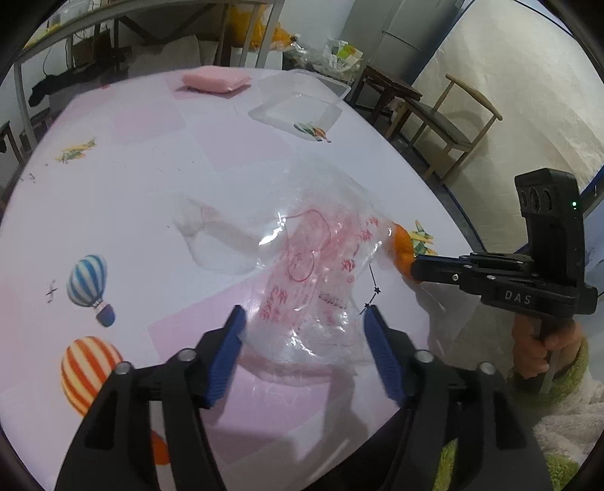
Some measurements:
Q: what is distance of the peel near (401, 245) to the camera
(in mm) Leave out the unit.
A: 186
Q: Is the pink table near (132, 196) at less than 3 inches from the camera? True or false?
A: False
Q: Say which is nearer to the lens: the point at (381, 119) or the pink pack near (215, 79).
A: pink pack near (215, 79)
